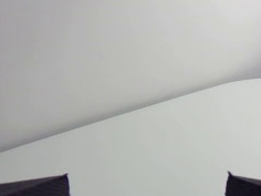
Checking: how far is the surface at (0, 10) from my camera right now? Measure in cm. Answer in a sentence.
From the viewpoint of this photo, the surface at (0, 10) is 46.9 cm away.
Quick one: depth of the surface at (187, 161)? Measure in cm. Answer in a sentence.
Relative to the camera, the surface at (187, 161) sits at a depth of 44.9 cm.
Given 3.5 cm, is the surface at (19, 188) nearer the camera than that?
no
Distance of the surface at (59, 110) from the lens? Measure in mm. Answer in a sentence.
Looking through the camera, the surface at (59, 110) is about 606 mm away.
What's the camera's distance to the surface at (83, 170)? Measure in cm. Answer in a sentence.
The surface at (83, 170) has a depth from the camera of 45.8 cm.
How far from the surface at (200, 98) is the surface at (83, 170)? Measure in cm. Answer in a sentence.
In the real scene, the surface at (83, 170) and the surface at (200, 98) are separated by 41.4 cm, point to point.
